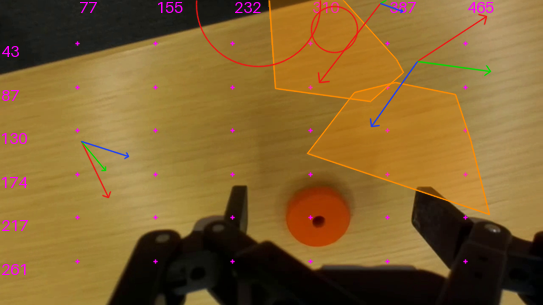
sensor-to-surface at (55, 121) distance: 6.7 inches
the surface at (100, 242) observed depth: 7.8 inches
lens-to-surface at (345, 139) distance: 6.9 inches
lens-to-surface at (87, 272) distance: 8.1 inches
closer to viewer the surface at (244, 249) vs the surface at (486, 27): The surface at (244, 249)
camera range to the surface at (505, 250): 3.9 inches
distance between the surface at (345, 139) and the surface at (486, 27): 3.5 inches
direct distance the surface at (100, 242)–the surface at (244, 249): 5.7 inches
